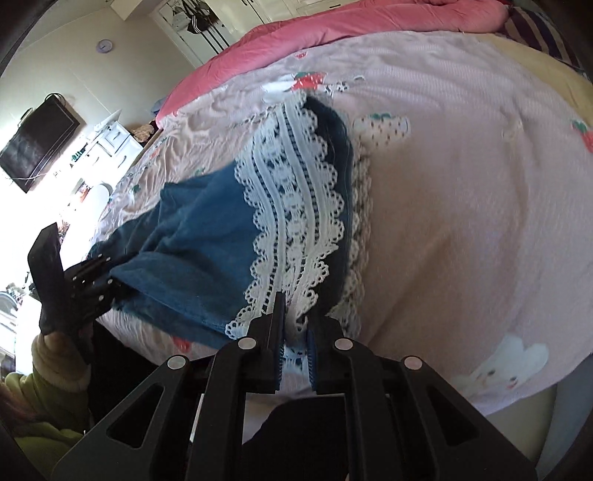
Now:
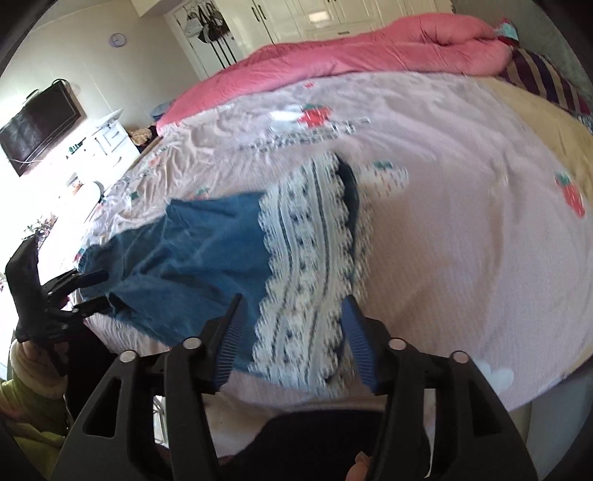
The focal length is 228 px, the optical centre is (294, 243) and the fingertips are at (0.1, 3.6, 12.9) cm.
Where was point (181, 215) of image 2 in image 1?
[174, 196]
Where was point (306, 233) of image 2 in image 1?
[286, 179]
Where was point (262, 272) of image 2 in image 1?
[248, 233]
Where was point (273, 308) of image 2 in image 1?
[264, 267]
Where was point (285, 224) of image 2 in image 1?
[262, 172]
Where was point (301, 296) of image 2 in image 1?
[292, 249]
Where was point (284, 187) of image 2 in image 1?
[258, 135]
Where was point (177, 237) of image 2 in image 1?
[170, 218]
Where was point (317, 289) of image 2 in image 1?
[307, 237]
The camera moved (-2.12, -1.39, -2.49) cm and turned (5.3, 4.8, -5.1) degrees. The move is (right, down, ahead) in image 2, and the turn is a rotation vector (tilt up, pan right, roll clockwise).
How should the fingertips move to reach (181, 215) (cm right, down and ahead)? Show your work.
Same point in image 1: (174, 196)
Lens distortion: too large to triangulate
Estimated depth ≈ 30.0 cm
Right of the camera ≈ -16.3 cm
Down from the camera ≈ -4.0 cm
From the fingertips = (right, down, depth) − fingertips = (-16.3, -4.0, 30.0) − (0.1, 3.6, 12.9) = (-16.4, -7.6, 17.1) cm
Between the fingers? no
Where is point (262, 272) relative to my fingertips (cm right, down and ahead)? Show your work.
Same point in image 1: (248, 233)
Lens distortion: small
Without the rotation = (248, 233) rotated by (-5.3, -4.8, 5.1) degrees = (228, 249)
Shift in x = 228 − 262 = -34 px
Pixels from centre = 228 − 294 = -66 px
Depth = (focal length × move right − pixels from centre × move ahead) / shift = (228 × (-2.12) − (-66) × (-2.49)) / (-34) = (-483.36 − 164.34) / (-34) = -647.7 / (-34) = 19.1 cm
Right of the camera = (x − centre x) × depth / focal length = (262 − 294) × 19.1 / 228 = -2.7 cm
Down from the camera = (y − centre y) × depth / focal length = (272 − 243) × 19.1 / 228 = 2.4 cm
From the fingertips = (right, down, depth) − fingertips = (-2.7, 2.4, 19.1) − (0.1, 3.6, 12.9) = (-2.8, -1.2, 6.2) cm
Between the fingers? no
